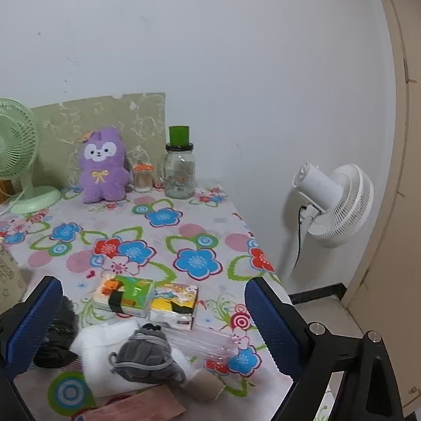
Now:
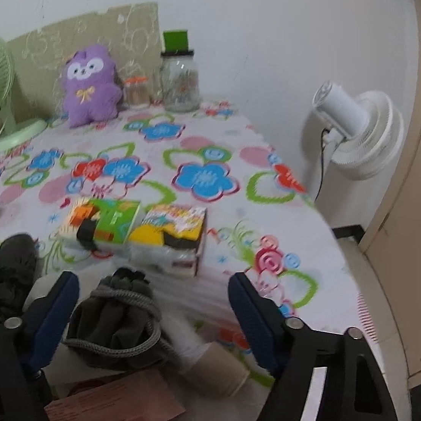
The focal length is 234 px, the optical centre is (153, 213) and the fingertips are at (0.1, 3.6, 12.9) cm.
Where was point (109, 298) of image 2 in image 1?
[142, 340]
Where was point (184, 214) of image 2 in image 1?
[183, 290]
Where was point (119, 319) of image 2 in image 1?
[149, 350]
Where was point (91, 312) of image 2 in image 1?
[132, 347]
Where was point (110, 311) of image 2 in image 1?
[143, 346]
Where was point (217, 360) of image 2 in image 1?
[205, 378]
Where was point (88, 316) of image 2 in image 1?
[130, 349]
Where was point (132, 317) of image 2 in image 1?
[156, 349]
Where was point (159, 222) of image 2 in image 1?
[168, 296]
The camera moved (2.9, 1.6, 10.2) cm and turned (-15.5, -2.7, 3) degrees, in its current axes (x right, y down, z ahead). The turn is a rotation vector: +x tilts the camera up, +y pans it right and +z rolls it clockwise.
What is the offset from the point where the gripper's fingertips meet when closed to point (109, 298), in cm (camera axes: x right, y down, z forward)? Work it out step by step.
In image 1: (142, 340)
Lens distortion: large, but it has little effect on this depth
Corrected for the turn = (142, 340) rotated by (15.5, 2.7, -3) degrees = (158, 267)
Shift in x = 158 - 109 = 49 px
Pixels from centre = 158 - 153 = 5 px
Depth = (focal length * move right - pixels from centre * move ahead) / shift = (234 * 2.9 - 5 * 10.2) / 49 = (678.6 - 51) / 49 = 627.6 / 49 = 12.8 cm
Right of the camera ≈ -2.5 cm
Down from the camera ≈ 4.9 cm
From the fingertips = (right, down, depth) - fingertips = (-2.5, 4.9, 12.8) - (0.1, 3.6, 12.9) = (-2.6, 1.3, -0.1) cm
Between the fingers? maybe
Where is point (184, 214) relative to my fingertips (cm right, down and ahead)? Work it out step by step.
In image 1: (183, 290)
Lens distortion: too large to triangulate
Depth ≈ 19.6 cm
Right of the camera = (x - centre x) * depth / focal length = (184 - 153) * 19.6 / 234 = 2.6 cm
Down from the camera = (y - centre y) * depth / focal length = (214 - 213) * 19.6 / 234 = 0.1 cm
From the fingertips = (right, down, depth) - fingertips = (2.6, 0.1, 19.6) - (0.1, 3.6, 12.9) = (2.5, -3.5, 6.7) cm
Between the fingers? no
